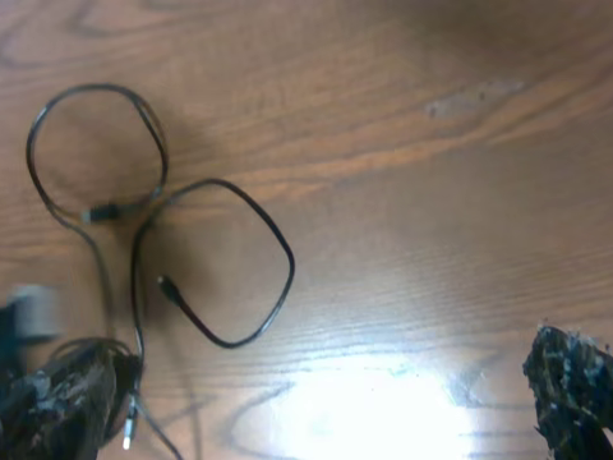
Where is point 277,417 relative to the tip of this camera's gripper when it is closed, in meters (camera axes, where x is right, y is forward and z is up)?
(-0.029, 0.312, -0.150)

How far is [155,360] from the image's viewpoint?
43.8cm

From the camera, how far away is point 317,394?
398mm

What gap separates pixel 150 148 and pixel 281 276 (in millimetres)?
196

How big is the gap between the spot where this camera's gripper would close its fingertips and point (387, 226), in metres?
0.299

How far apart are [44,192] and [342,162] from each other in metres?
0.345

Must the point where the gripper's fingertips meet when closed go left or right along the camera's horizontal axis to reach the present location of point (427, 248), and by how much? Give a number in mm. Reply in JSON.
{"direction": "right", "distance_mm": 108}

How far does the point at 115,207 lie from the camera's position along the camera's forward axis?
1.473 feet

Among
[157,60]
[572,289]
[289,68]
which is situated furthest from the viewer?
[157,60]

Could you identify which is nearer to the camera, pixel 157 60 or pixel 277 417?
pixel 277 417

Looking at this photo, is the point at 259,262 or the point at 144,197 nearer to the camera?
the point at 259,262

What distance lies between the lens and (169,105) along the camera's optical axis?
0.435 m

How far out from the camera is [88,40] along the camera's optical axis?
18.03 inches

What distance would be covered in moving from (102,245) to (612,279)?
49.0 centimetres

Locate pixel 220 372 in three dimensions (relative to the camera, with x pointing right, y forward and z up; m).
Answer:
(-0.087, 0.422, -0.145)

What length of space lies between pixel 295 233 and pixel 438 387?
7.57 inches

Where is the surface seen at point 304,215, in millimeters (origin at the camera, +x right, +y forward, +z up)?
(-2, 400, 14)

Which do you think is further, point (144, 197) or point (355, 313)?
point (144, 197)

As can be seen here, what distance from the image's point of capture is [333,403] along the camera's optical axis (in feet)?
1.293

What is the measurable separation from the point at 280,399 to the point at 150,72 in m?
0.364

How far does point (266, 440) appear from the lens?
0.410 metres

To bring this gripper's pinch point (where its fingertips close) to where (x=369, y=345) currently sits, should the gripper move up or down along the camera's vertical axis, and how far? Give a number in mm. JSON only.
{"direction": "down", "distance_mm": 73}

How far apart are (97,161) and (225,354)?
0.827 ft

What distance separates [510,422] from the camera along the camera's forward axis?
35.7cm

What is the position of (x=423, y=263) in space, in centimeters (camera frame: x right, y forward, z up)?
(10.6, 37.4, -3.1)

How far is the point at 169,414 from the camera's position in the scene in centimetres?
43.5

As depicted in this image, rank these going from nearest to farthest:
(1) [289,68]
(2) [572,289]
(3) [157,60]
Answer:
(2) [572,289] < (1) [289,68] < (3) [157,60]
